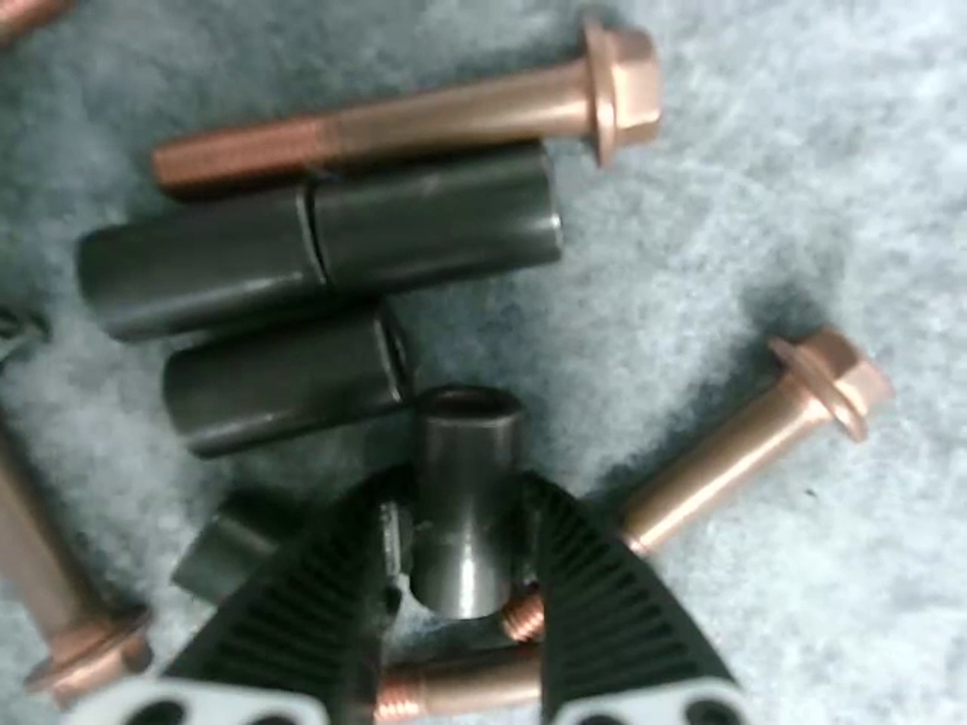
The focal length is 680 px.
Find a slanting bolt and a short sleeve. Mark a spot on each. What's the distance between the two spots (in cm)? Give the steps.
Slanting bolt: pixel (742, 438), depth: about 10.5 cm
Short sleeve: pixel (286, 376), depth: about 9.8 cm
Offset in the image plane: about 6.9 cm
Depth offset = 10.5 - 9.8 = 0.7 cm
Total distance = sqrt(offset in the image plane^2 + depth offset^2) = sqrt(6.9^2 + 0.7^2) = 6.9 cm
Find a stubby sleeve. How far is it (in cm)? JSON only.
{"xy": [227, 552], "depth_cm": 10.8}
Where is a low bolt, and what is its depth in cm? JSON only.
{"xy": [447, 687], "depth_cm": 11.9}
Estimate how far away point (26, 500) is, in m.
0.11
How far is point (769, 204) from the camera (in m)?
0.10
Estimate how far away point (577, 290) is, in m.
0.11
